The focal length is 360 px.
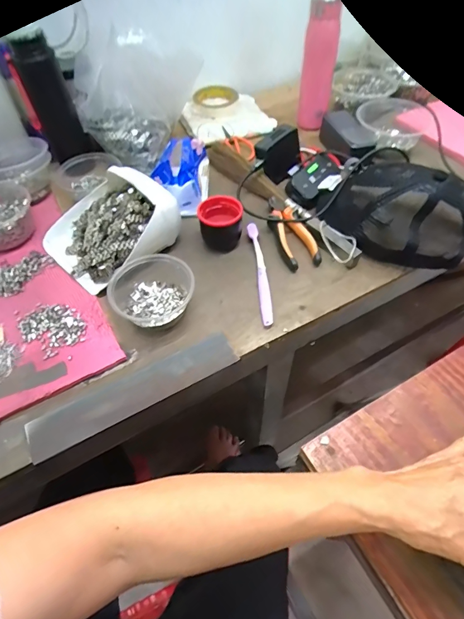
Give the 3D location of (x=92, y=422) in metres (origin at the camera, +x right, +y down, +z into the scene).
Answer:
(-0.155, 0.126, 0.404)

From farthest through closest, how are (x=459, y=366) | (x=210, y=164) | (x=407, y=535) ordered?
(x=210, y=164) > (x=459, y=366) > (x=407, y=535)

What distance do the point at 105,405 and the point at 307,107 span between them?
0.653 meters

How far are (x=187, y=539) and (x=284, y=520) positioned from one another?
0.074m

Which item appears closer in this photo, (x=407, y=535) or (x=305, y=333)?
(x=407, y=535)

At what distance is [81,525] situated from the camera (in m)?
0.259

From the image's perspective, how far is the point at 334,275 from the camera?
528 mm

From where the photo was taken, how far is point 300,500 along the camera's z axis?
0.279 meters

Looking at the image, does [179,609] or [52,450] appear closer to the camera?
[52,450]

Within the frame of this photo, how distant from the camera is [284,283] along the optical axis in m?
0.519

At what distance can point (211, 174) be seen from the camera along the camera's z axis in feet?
2.203

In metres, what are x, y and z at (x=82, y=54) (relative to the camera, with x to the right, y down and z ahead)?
(-0.242, -0.411, 0.588)

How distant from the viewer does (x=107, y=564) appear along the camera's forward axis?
25.9 centimetres

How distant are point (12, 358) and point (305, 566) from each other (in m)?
0.859

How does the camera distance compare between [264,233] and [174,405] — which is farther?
[264,233]

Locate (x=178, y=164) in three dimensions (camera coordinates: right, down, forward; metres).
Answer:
(-0.089, -0.238, 0.600)

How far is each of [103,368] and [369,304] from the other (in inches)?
15.02

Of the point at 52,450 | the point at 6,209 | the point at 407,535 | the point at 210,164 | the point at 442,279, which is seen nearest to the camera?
the point at 407,535

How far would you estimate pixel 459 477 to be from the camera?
280 mm

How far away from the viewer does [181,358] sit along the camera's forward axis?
17.53 inches

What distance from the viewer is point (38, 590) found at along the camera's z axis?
9.14 inches

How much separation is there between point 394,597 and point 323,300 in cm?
32.8

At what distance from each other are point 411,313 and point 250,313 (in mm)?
1045
